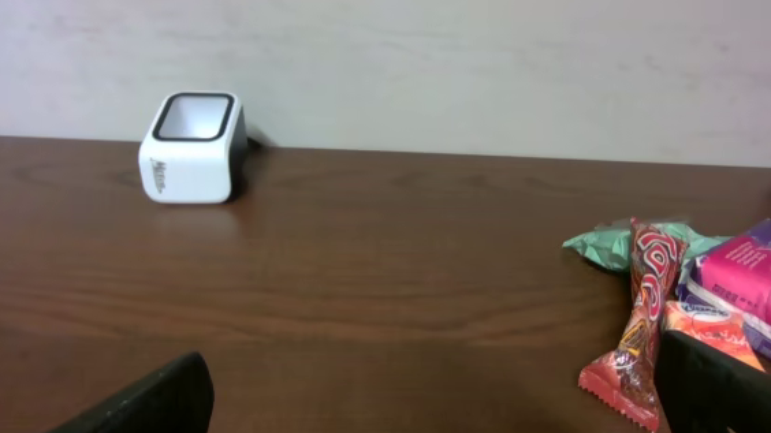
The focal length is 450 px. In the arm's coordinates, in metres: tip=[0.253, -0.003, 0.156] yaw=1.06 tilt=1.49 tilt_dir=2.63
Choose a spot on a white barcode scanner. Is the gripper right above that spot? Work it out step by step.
White barcode scanner: pixel (194, 145)
Spot straight below the gripper: below the picture
Error right in the picture ≈ -0.215 m
Error up in the picture ≈ 0.339 m
Picture right, in the arm's axes = (cos(yaw), sin(yaw)) = (cos(1.06), sin(1.06)) = (0.489, 0.872)
Picture up, in the arm's axes = (-sin(yaw), cos(yaw)) = (-0.872, 0.489)
Move = error right × picture right + error up × picture up = -0.215 × (0.489, 0.872) + 0.339 × (-0.872, 0.489) = (-0.401, -0.022) m
Goal = tip + move = (0.253, -0.003) + (-0.401, -0.022) = (-0.148, -0.025) m
Length of the move = √((-0.401)² + (-0.022)²) = 0.402 m
Lined up (within 0.02 m)? 0.402 ≥ 0.02, so no
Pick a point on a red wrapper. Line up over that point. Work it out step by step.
Red wrapper: pixel (617, 377)
Spot straight below the gripper: below the picture
Error right in the picture ≈ 0.133 m
Error up in the picture ≈ 0.131 m
Picture right, in the arm's axes = (cos(yaw), sin(yaw)) = (cos(1.06), sin(1.06)) = (0.489, 0.872)
Picture up, in the arm's axes = (-sin(yaw), cos(yaw)) = (-0.872, 0.489)
Move = error right × picture right + error up × picture up = 0.133 × (0.489, 0.872) + 0.131 × (-0.872, 0.489) = (-0.049, 0.180) m
Goal = tip + move = (0.253, -0.003) + (-0.049, 0.180) = (0.204, 0.177) m
Length of the move = √((-0.049)² + 0.180²) = 0.187 m
Lined up before moving (within 0.02 m)? 0.187 ≥ 0.02, so no
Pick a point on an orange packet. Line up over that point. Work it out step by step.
Orange packet: pixel (707, 323)
Spot straight below the gripper: below the picture
Error right in the picture ≈ 0.212 m
Error up in the picture ≈ 0.174 m
Picture right, in the arm's axes = (cos(yaw), sin(yaw)) = (cos(1.06), sin(1.06)) = (0.489, 0.872)
Picture up, in the arm's axes = (-sin(yaw), cos(yaw)) = (-0.872, 0.489)
Move = error right × picture right + error up × picture up = 0.212 × (0.489, 0.872) + 0.174 × (-0.872, 0.489) = (-0.048, 0.270) m
Goal = tip + move = (0.253, -0.003) + (-0.048, 0.270) = (0.205, 0.267) m
Length of the move = √((-0.048)² + 0.270²) = 0.274 m
Lined up before moving (within 0.02 m)? 0.274 ≥ 0.02, so no
